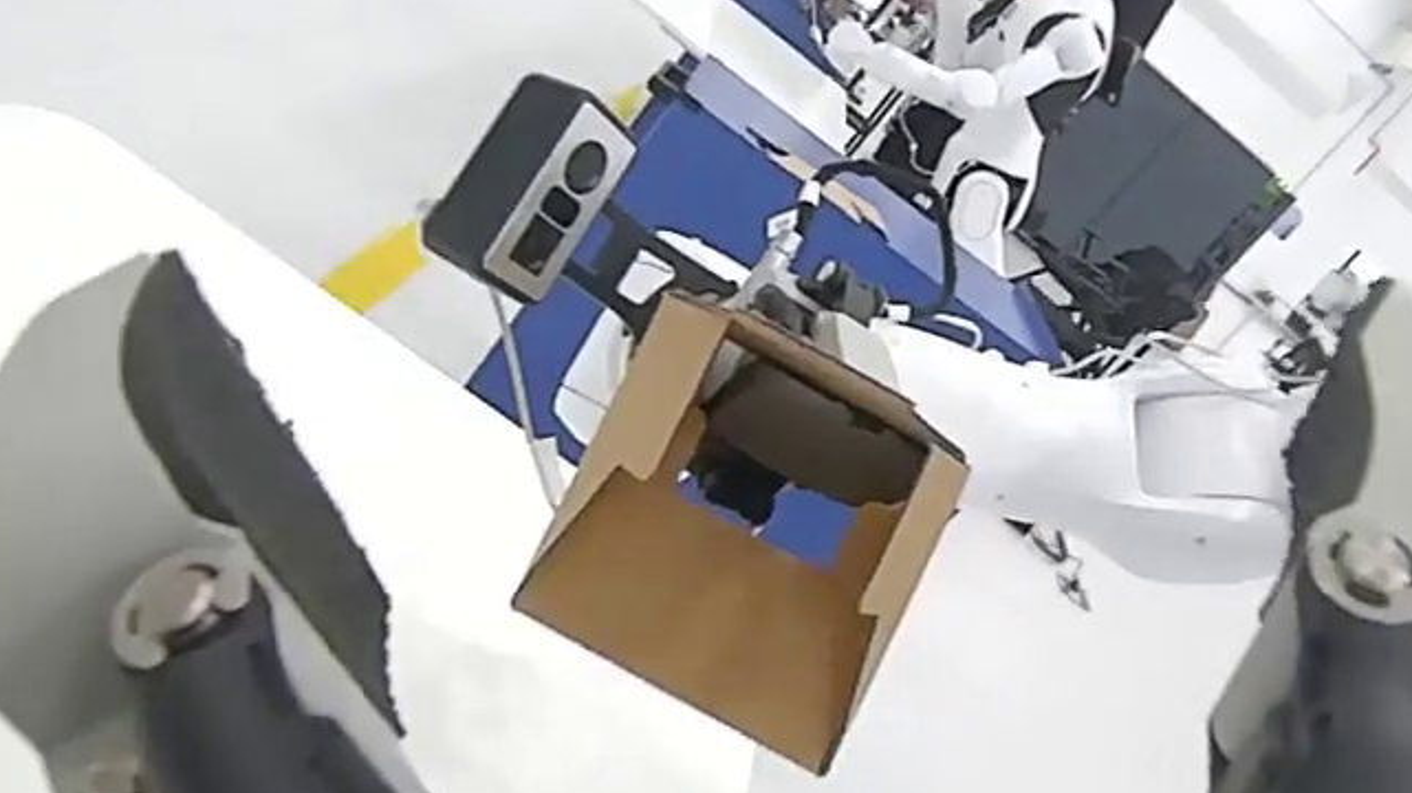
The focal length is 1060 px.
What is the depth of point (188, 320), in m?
0.093
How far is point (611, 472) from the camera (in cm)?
23.4
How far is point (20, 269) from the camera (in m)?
0.538
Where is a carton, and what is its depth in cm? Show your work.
Location: (745, 595)
Opposite edges: (587, 445), (908, 605)
Size in pixels = sqrt((908 - 587)**2 + (605 - 445)**2) = 359 px
Actual size ~ 8.0 cm
Distance = focal length * actual size / size in pixels = 1060 * 8.0 / 359 = 23.6 cm
